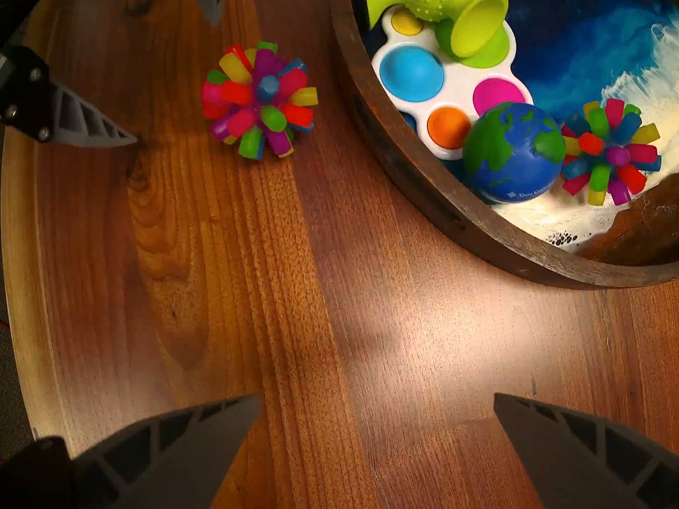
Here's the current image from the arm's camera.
I need the width of the blue-green globe ball. In millimeters, please. Answer: 61 mm.
At what distance from the camera does the round tray appear, in millimeters? Answer: 265 mm.
The blue-green globe ball is how far from the camera, in millimeters? Answer: 192 mm.
